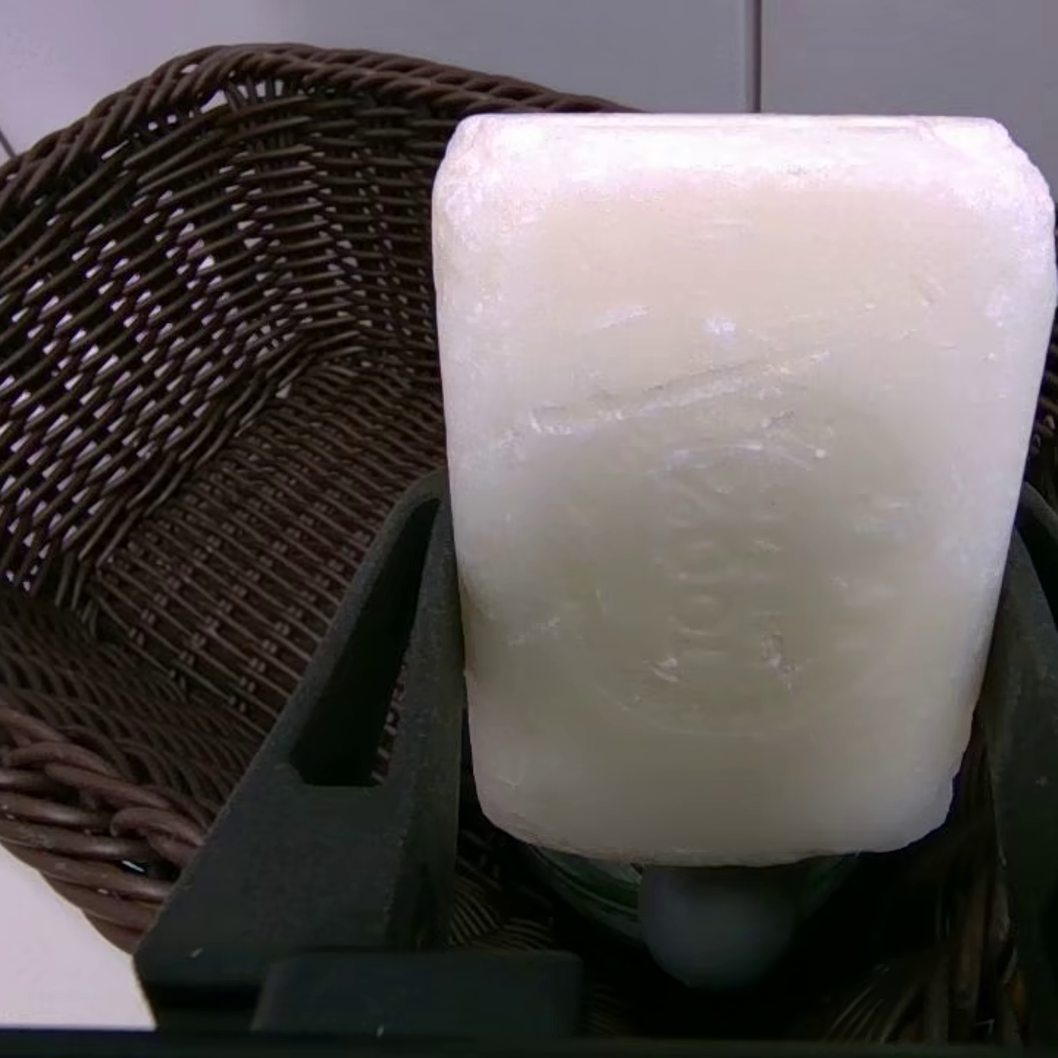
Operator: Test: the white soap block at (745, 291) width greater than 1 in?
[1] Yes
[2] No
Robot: 1
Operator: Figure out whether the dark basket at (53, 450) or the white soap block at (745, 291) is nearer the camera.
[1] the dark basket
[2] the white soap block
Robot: 2
